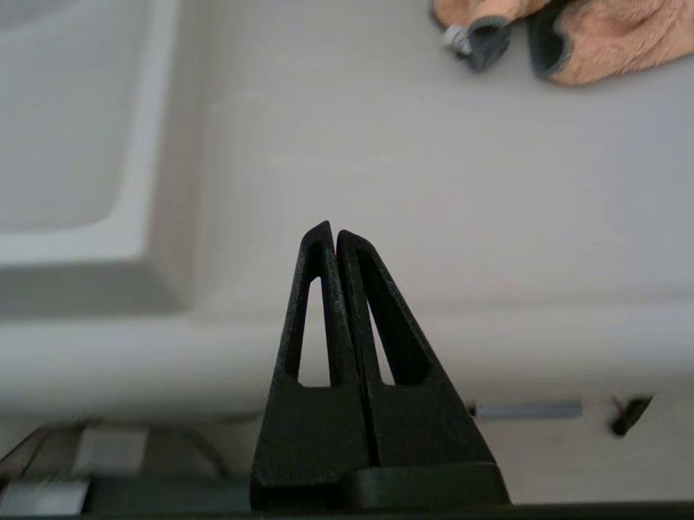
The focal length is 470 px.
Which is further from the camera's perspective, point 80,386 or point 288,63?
point 288,63

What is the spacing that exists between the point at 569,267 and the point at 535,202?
4.1 cm

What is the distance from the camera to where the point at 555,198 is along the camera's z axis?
0.267 metres

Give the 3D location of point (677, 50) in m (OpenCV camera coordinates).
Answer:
(0.193, -0.123, 0.290)

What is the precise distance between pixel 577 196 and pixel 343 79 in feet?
0.509

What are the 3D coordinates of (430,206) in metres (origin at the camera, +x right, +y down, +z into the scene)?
(0.045, -0.029, 0.262)

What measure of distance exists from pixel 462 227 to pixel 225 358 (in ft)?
0.464

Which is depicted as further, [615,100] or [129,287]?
[615,100]

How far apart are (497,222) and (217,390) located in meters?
0.170

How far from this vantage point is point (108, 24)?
345mm

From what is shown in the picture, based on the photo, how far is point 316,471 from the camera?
6.4cm

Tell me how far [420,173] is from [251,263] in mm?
109

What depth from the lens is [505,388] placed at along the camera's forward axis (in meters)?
0.227

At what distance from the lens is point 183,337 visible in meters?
0.222

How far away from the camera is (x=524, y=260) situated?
0.249 metres

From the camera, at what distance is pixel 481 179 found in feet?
0.890

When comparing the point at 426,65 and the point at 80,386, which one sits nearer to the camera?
the point at 80,386

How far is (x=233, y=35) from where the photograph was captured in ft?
1.050

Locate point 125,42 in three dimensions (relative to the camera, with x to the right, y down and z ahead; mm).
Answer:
(-168, -164, 337)

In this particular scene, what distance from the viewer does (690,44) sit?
0.290 meters

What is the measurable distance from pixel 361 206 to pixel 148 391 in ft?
0.483
